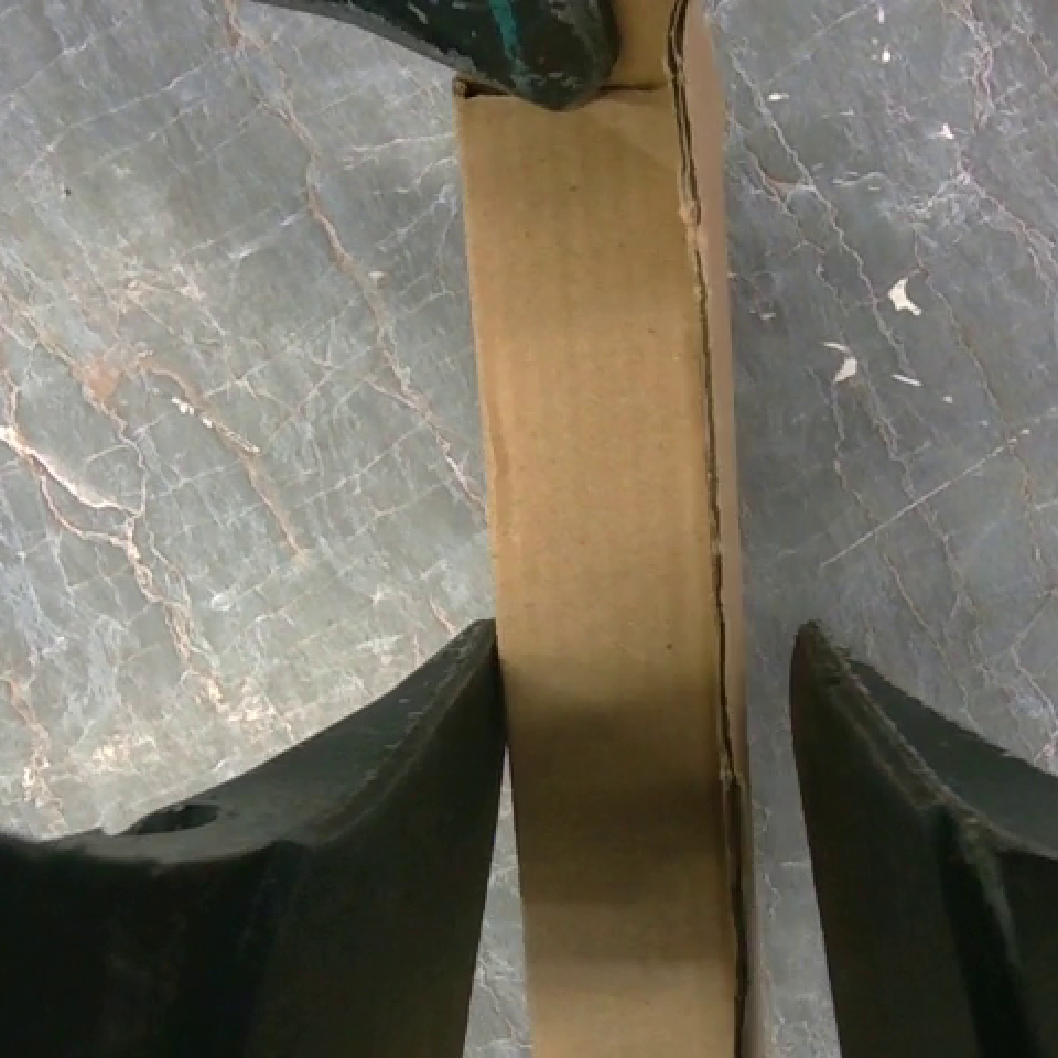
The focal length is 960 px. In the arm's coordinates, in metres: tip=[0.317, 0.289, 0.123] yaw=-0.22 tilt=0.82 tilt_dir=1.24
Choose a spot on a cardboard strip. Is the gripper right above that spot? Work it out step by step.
Cardboard strip: at (589, 181)
Going straight down, the gripper lands at: (648, 638)
Gap right in the picture ≈ -0.010 m
Gap up in the picture ≈ 0.063 m
Picture right, in the arm's axes = (cos(yaw), sin(yaw)) = (cos(-0.22), sin(-0.22)) = (0.976, -0.218)
Picture up, in the arm's axes = (-sin(yaw), cos(yaw)) = (0.218, 0.976)
Move = gap right × picture right + gap up × picture up = -0.010 × (0.976, -0.218) + 0.063 × (0.218, 0.976) = (0.004, 0.064) m
New position = tip + move = (0.317, 0.289) + (0.004, 0.064) = (0.321, 0.353) m
Length of the move = √(0.004² + 0.064²) = 0.064 m
Lined up (within 0.02 m)? 0.064 ≥ 0.02, so no
